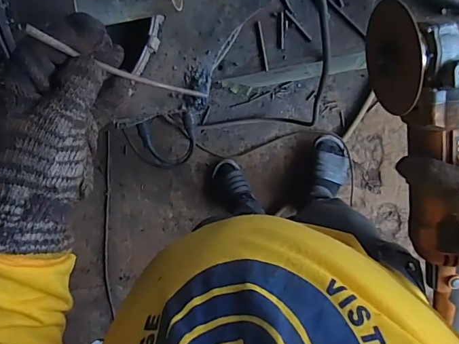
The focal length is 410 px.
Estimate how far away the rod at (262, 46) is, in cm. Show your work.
Endpoints: (257, 21), (266, 71)
Actual size ≈ 9.2 cm
Size in the image = sqrt((266 - 257)^2 + (71 - 21)^2) = 51 px
Distance = focal length * actual size / size in the image = 410 * 9.2 / 51 = 74.0 cm
